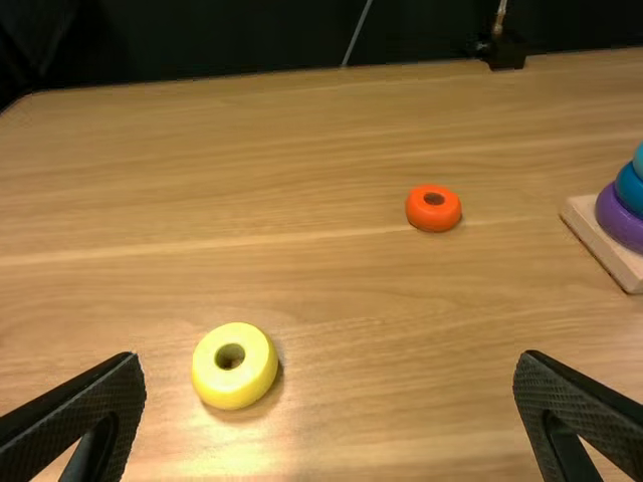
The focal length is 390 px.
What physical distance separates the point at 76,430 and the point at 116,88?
0.616 metres

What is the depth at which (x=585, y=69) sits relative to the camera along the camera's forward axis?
0.525m

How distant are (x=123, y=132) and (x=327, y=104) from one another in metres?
0.246

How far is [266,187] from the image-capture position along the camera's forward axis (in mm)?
365

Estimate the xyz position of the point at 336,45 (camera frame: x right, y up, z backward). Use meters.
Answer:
(0.018, 0.308, -0.622)

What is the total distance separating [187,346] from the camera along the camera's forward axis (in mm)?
244

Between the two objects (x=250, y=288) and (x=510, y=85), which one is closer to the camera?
(x=250, y=288)

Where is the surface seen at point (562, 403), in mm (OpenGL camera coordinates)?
(41, -28, -67)

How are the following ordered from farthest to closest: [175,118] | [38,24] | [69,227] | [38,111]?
[38,24] → [38,111] → [175,118] → [69,227]

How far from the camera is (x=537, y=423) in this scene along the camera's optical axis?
7.4cm

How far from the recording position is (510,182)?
13.79 inches

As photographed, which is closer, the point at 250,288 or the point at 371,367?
the point at 371,367

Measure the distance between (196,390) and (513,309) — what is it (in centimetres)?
19.8

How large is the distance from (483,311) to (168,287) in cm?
21.7

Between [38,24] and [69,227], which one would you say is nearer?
[69,227]

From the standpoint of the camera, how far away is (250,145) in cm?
42.3

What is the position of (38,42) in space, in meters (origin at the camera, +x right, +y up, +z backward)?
(-0.417, 0.286, -0.567)

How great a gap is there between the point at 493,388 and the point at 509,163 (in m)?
0.237

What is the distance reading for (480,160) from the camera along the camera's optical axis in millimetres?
378

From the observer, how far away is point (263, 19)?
0.588 meters

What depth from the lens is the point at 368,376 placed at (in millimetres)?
224

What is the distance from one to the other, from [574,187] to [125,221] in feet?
1.288

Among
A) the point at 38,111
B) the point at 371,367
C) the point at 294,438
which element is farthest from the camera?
the point at 38,111
